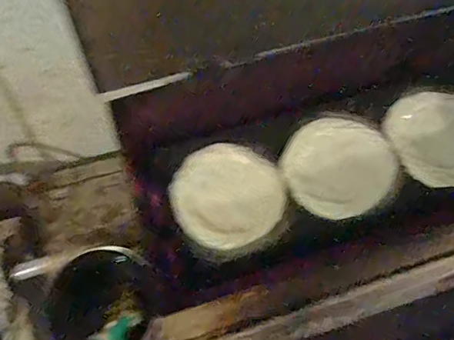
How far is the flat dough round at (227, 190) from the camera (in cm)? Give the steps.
Edge pixels: (168, 195), (286, 195)
Actual size ≈ 14.9 cm
Size in pixels = 286 − 168 = 118 px
Focal length ≈ 450 px
Distance from the camera = focal length × actual size ÷ size in pixels = 450 × 14.9 ÷ 118 = 56.8 cm
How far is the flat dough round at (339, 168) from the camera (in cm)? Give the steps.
Edge pixels: (278, 165), (399, 165)
Actual size ≈ 15.9 cm
Size in pixels = 399 − 278 = 121 px
Distance from the camera = focal length × actual size ÷ size in pixels = 450 × 15.9 ÷ 121 = 59.1 cm
